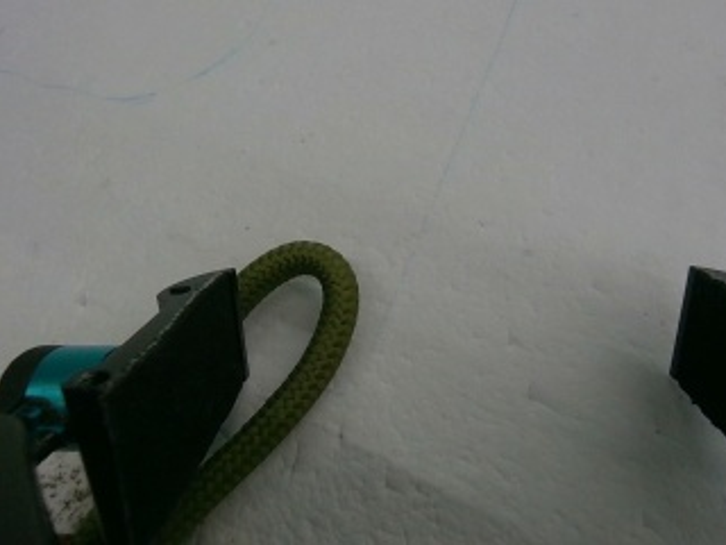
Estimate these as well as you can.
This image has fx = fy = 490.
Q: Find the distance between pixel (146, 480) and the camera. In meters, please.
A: Approx. 0.064 m.
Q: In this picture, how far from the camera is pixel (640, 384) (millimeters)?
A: Approx. 92 mm.
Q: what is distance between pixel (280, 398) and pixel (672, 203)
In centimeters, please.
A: Approx. 9.7 cm.
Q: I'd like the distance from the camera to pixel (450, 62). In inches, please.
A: Approx. 5.4 in.
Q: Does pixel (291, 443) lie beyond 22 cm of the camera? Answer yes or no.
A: No.
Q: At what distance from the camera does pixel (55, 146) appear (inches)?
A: Approx. 5.4 in.
